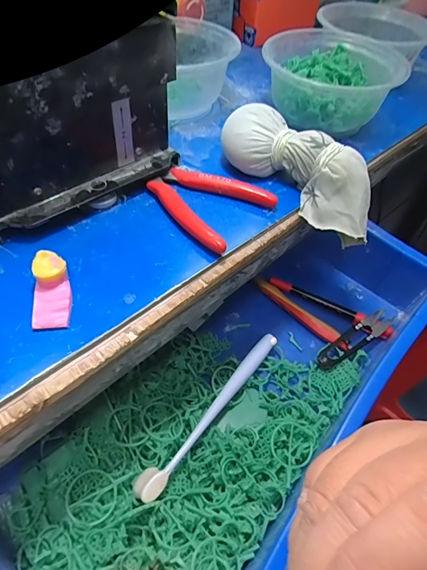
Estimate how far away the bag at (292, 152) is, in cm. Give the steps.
Opposite edges: (226, 118), (367, 226)
Actual size parallel to the image plane ≈ 14.5 cm
Size in pixels = √((367 − 226)² + (226 − 118)²) = 178 px
Focal length ≈ 380 px
Depth = focal length × actual size / size in pixels = 380 × 14.5 / 178 = 31.0 cm
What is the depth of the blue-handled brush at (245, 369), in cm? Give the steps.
Opposite edges: (276, 342), (137, 499)
Actual size parallel to the image plane ≈ 18.1 cm
Size in pixels = √((276 − 137)² + (499 − 342)²) = 210 px
Depth = focal length × actual size / size in pixels = 380 × 18.1 / 210 = 32.8 cm
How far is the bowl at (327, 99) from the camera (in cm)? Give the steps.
Opposite edges: (265, 63), (410, 63)
Actual size parallel to the image plane ≈ 14.7 cm
Size in pixels = 410 − 265 = 145 px
Depth = focal length × actual size / size in pixels = 380 × 14.7 / 145 = 38.5 cm
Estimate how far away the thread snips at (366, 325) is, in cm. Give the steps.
Opposite edges: (318, 366), (392, 319)
Actual size parallel to the image plane ≈ 9.2 cm
Size in pixels = √((392 − 318)² + (366 − 319)²) = 88 px
Depth = focal length × actual size / size in pixels = 380 × 9.2 / 88 = 39.7 cm
